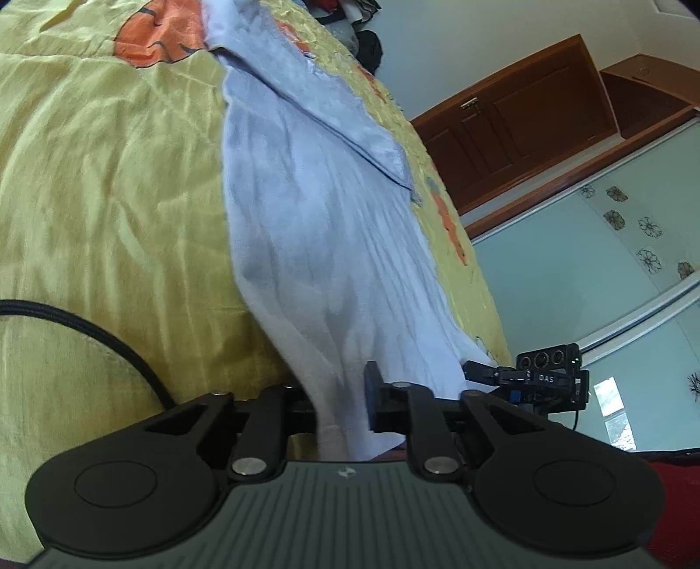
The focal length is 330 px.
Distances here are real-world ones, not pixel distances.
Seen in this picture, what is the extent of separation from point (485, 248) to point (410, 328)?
131.0cm

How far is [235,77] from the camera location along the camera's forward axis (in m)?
0.193

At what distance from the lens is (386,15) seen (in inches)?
61.23

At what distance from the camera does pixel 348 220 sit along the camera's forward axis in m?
0.241

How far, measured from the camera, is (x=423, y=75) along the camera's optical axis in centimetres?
183.8

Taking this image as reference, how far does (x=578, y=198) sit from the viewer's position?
1.154 m

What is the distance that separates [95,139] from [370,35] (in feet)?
7.236

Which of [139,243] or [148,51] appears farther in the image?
[148,51]

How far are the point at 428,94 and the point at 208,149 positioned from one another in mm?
2295

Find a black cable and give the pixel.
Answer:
[88, 328]

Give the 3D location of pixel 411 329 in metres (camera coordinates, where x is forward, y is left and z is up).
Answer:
(0.256, -0.052, -0.031)

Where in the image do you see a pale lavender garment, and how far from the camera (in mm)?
(315, 228), 200 mm

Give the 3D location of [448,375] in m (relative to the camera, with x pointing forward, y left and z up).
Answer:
(0.269, -0.089, -0.074)

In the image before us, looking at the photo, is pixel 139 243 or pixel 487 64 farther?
pixel 487 64

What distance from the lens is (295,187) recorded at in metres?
0.204

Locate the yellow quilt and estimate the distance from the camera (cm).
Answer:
[109, 197], 9.7 cm

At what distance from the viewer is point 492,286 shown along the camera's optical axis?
1.265m

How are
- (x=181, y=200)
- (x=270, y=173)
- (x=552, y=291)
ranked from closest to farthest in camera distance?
1. (x=181, y=200)
2. (x=270, y=173)
3. (x=552, y=291)

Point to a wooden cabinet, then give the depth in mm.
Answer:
(525, 117), 1904 mm

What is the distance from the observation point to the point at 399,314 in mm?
250

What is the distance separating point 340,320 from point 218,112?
14.9cm

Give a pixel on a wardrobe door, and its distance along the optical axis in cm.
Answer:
[613,244], 91.2 cm
